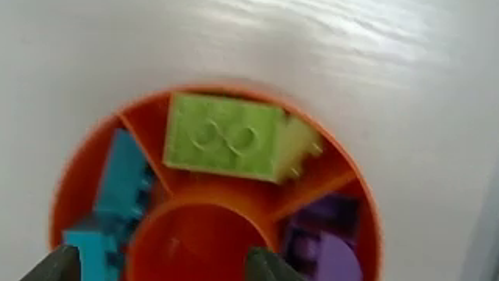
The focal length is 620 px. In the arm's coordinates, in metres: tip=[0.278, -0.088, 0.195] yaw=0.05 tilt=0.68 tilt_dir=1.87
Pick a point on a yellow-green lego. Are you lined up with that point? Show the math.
Yellow-green lego: at (220, 135)
Where the gripper would land if it went straight down: (217, 170)
Offset right in the picture ≈ 0.001 m
Offset up in the picture ≈ 0.015 m
Picture right, in the arm's axes = (cos(yaw), sin(yaw)) = (cos(0.05), sin(0.05)) = (0.999, 0.050)
Picture up, in the arm's axes = (-sin(yaw), cos(yaw)) = (-0.050, 0.999)
Move = offset right · picture right + offset up · picture up = 0.001 · (0.999, 0.050) + 0.015 · (-0.050, 0.999) = (0.000, 0.015) m
New position = tip + move = (0.278, -0.088) + (0.000, 0.015) = (0.278, -0.073) m
Distance to move = √(0.000² + 0.015²) = 0.015 m
Lined up (within 0.02 m)? 0.015 < 0.02, so yes
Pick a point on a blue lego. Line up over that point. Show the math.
Blue lego: at (100, 236)
Where the gripper would land if it went straight down: (217, 170)
Offset right in the picture ≈ -0.055 m
Offset up in the picture ≈ -0.033 m
Picture right, in the arm's axes = (cos(yaw), sin(yaw)) = (cos(0.05), sin(0.05)) = (0.999, 0.050)
Picture up, in the arm's axes = (-sin(yaw), cos(yaw)) = (-0.050, 0.999)
Move = offset right · picture right + offset up · picture up = -0.055 · (0.999, 0.050) + (-0.033) · (-0.050, 0.999) = (-0.053, -0.036) m
New position = tip + move = (0.278, -0.088) + (-0.053, -0.036) = (0.225, -0.124) m
Distance to move = √((-0.053)² + (-0.036)²) = 0.064 m
Lined up to begin with (within 0.02 m)? 0.064 ≥ 0.02, so no
